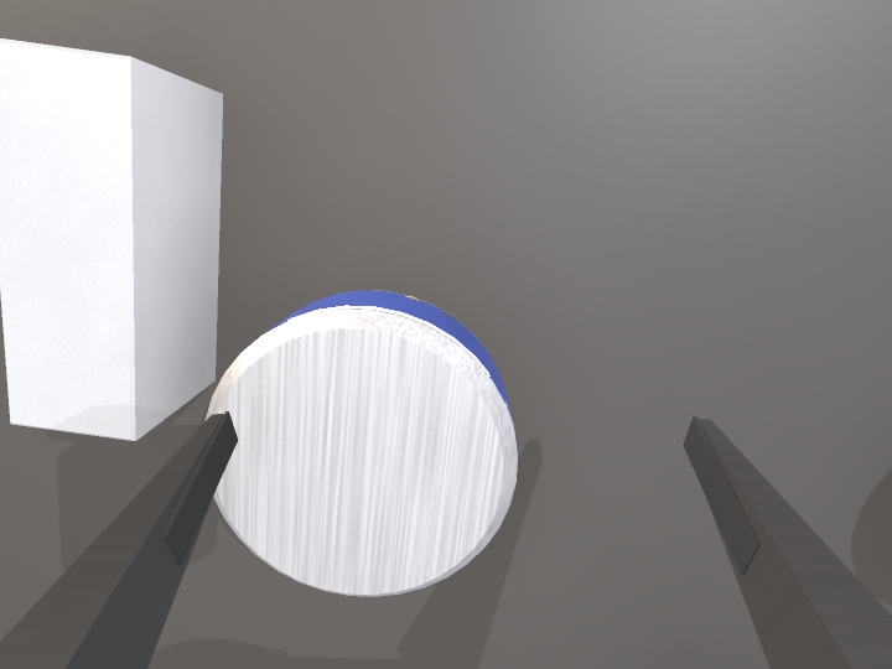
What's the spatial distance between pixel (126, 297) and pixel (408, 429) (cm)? 7
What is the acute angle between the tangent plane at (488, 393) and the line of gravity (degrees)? 45
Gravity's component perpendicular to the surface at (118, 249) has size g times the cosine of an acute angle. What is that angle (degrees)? 0
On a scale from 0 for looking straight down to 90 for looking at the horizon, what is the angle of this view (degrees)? 15
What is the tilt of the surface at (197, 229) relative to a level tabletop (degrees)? 90
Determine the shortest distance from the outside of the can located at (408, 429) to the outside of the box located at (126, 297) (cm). 1
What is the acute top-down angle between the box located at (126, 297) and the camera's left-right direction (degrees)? 82
